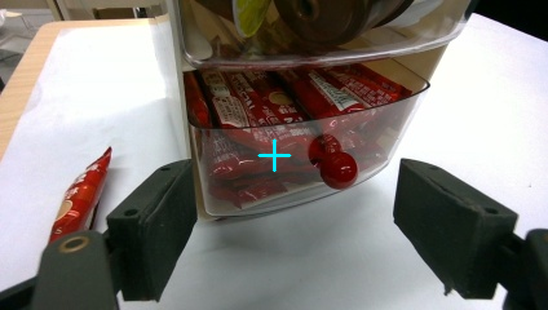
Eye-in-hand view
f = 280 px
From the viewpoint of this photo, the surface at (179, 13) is three inches away.
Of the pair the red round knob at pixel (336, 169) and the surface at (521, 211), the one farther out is the surface at (521, 211).
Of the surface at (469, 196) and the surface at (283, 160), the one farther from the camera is the surface at (283, 160).
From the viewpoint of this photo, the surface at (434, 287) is six inches away.
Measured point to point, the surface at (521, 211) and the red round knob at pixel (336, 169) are seven inches apart.
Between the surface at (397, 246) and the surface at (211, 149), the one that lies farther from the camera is the surface at (397, 246).
